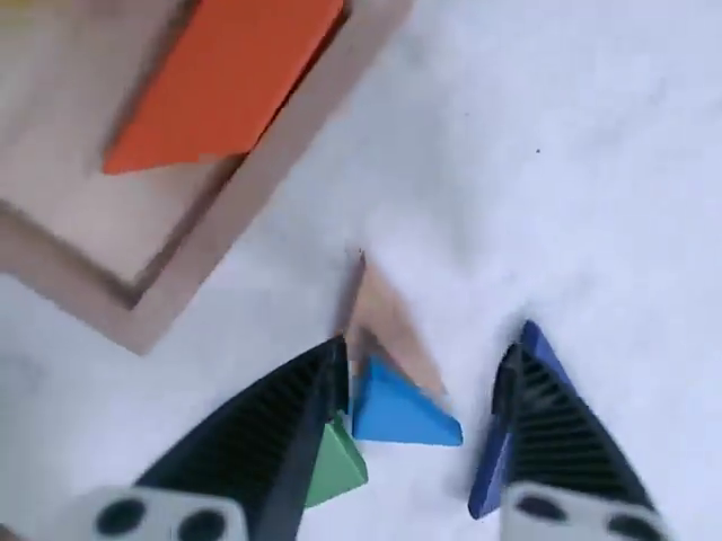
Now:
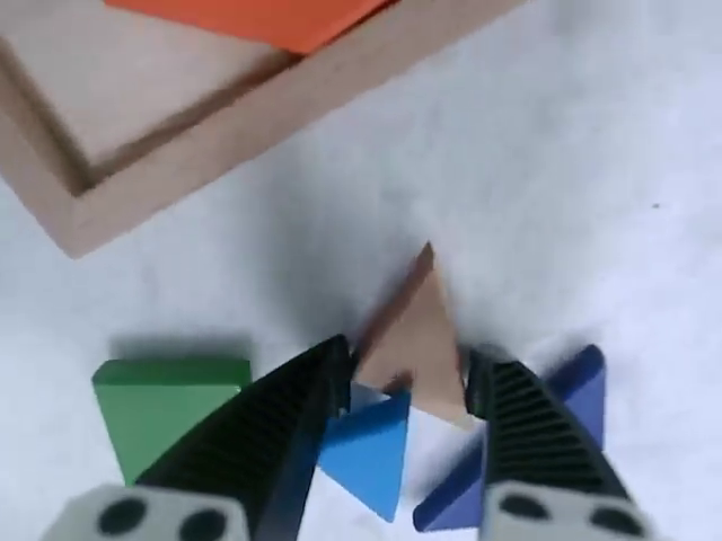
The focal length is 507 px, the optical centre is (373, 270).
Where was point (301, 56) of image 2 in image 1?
[245, 155]
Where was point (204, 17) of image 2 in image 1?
[172, 156]
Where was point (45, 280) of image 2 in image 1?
[128, 384]
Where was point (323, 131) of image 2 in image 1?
[281, 196]
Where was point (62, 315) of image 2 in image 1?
[149, 406]
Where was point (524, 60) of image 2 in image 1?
[397, 91]
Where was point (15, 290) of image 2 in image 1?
[109, 401]
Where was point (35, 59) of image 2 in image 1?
[69, 229]
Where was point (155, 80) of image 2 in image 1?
[154, 210]
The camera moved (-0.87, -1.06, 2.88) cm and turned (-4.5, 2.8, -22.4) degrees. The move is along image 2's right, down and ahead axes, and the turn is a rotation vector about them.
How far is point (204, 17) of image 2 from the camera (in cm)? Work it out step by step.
Same point in image 1: (172, 156)
Lens distortion: small
Corrected for the turn = (172, 156) rotated by (4.5, -2.8, 22.4) degrees = (207, 35)
Disparity in y = 35 - 17 = 18 px
Pixels from centre = 35 - 270 = -235 px
Depth = (focal length · move down - pixels from centre · move ahead) / disparity = (507 · (-1.06) - (-235) · 2.88) / 18 = (-537.42 - (-676.8)) / 18 = 139.38 / 18 = 7.7 cm
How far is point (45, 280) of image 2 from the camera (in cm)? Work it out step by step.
Same point in image 1: (128, 384)
Lens distortion: small
Corrected for the turn = (128, 384) rotated by (4.5, -2.8, 22.4) degrees = (81, 238)
Disparity in y = 238 - 280 = -42 px
Pixels from centre = 238 - 270 = -32 px
Depth = (focal length · move down - pixels from centre · move ahead) / disparity = (507 · (-1.06) - (-32) · 2.88) / (-42) = (-537.42 - (-92.16)) / (-42) = -445.26 / (-42) = 10.6 cm
